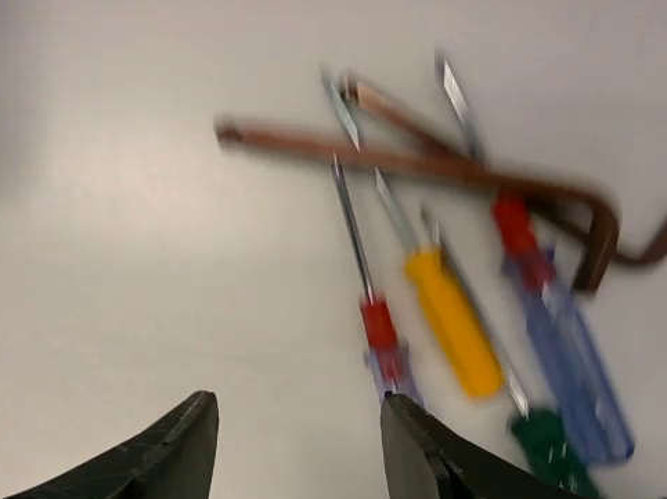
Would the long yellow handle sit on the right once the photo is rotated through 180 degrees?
No.
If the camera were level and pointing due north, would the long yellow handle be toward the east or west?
East.
